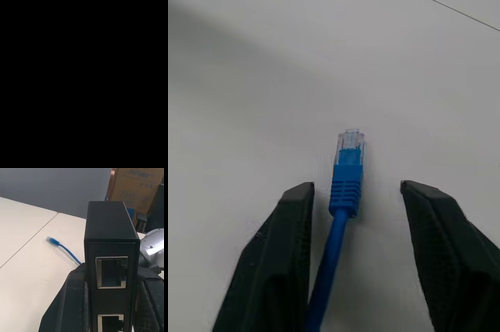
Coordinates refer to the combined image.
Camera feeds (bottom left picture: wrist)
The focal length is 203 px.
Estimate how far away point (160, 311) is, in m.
0.06
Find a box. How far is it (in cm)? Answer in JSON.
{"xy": [109, 232], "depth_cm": 7.8}
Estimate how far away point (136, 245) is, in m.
0.07
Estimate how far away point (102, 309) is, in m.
0.09
